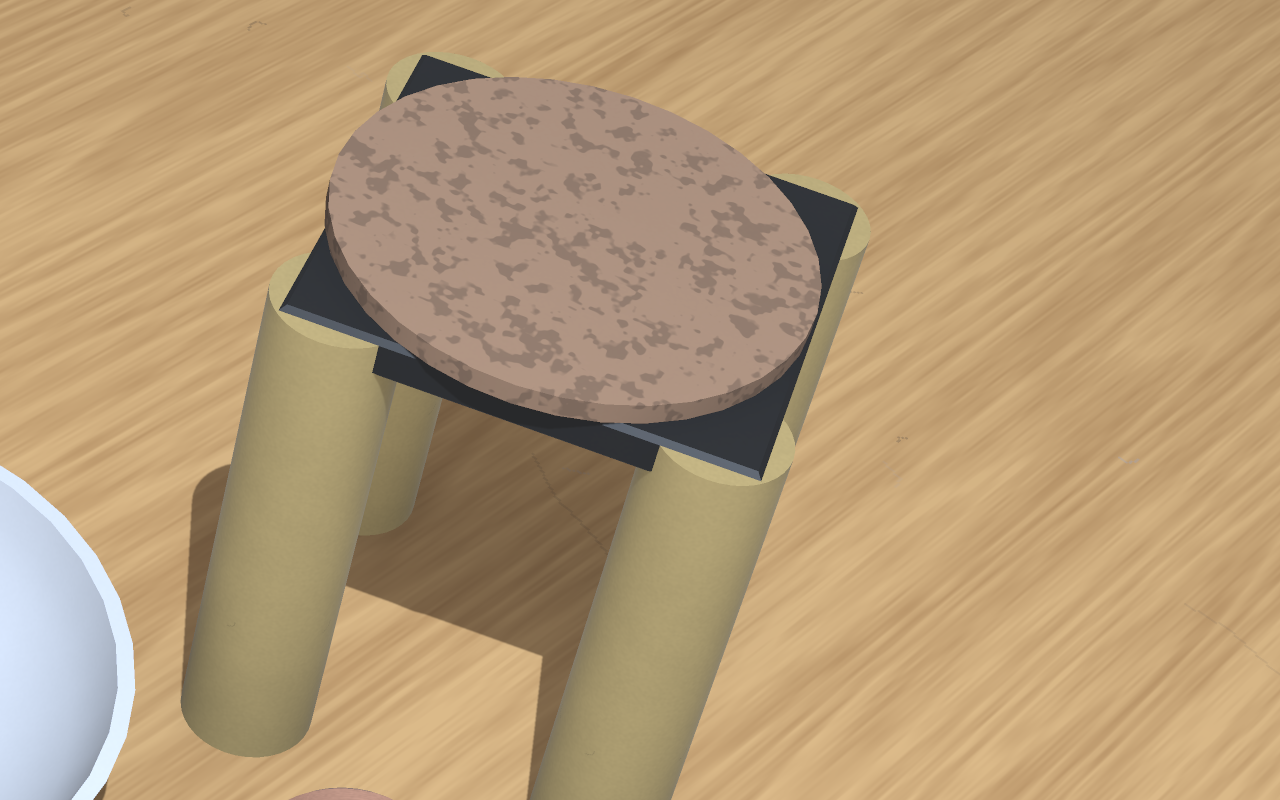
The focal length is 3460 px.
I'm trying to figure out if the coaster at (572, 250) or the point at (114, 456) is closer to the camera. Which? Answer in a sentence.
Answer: In this photo, of the coaster at (572, 250) and the point at (114, 456), the one closer to the camera is the coaster at (572, 250).
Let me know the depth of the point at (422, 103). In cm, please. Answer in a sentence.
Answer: The point at (422, 103) appears at a camera distance of 61.2 cm.
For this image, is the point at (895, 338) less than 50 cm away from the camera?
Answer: no
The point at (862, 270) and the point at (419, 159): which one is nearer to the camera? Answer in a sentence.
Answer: In the comparison between the point at (862, 270) and the point at (419, 159), the closer to the camera is the point at (419, 159).
